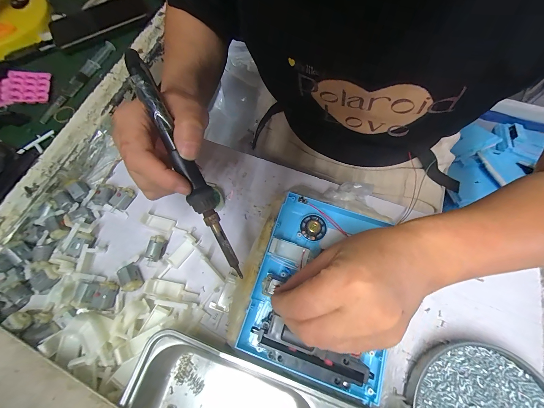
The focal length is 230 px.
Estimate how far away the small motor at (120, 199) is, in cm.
29.8
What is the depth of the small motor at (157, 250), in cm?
27.2
